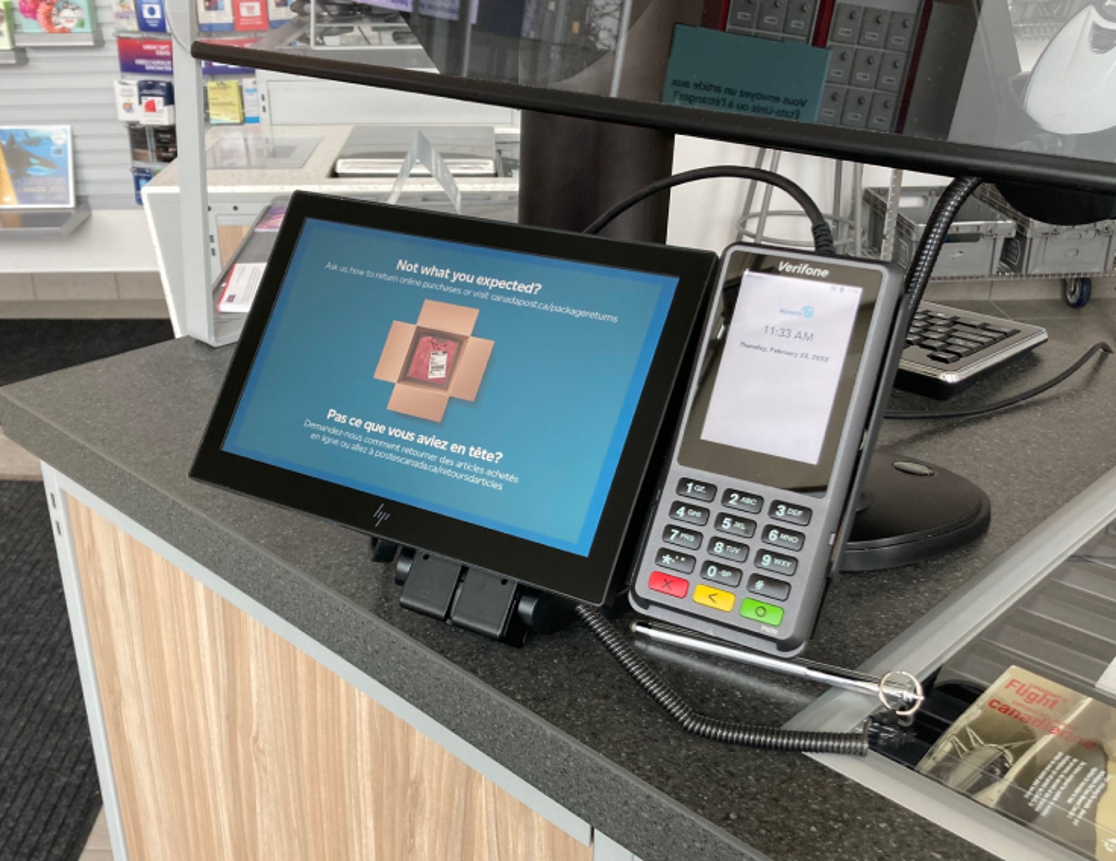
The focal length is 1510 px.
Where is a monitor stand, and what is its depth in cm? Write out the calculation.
Position in the image: (473, 596)
Edges: (372, 557), (564, 626)
Apparent span = √((564 − 372)² + (626 − 557)²) = 204 px
Real span ≈ 10.9 cm
Distance from the camera = focal length × real span ÷ apparent span = 1510 × 10.9 ÷ 204 = 80.7 cm
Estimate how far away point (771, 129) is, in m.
0.798
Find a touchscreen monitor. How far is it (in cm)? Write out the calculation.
Position in the image: (458, 385)
Edges: (231, 372), (667, 399)
Apparent span = √((667 − 231)² + (399 − 372)²) = 437 px
Real span ≈ 23.7 cm
Distance from the camera = focal length × real span ÷ apparent span = 1510 × 23.7 ÷ 437 = 81.9 cm
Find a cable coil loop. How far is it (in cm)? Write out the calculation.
Position in the image: (707, 722)
Edges: (576, 610), (865, 755)
Apparent span = √((865 − 576)² + (755 − 610)²) = 323 px
Real span ≈ 15.7 cm
Distance from the camera = focal length × real span ÷ apparent span = 1510 × 15.7 ÷ 323 = 73.4 cm
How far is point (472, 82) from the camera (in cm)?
89.7
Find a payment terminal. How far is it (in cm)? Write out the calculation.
Position in the image: (772, 446)
Edges: (714, 634), (827, 258)
Apparent span = √((827 − 714)² + (634 − 258)²) = 393 px
Real span ≈ 19.7 cm
Distance from the camera = focal length × real span ÷ apparent span = 1510 × 19.7 ÷ 393 = 75.7 cm
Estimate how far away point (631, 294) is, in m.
0.786
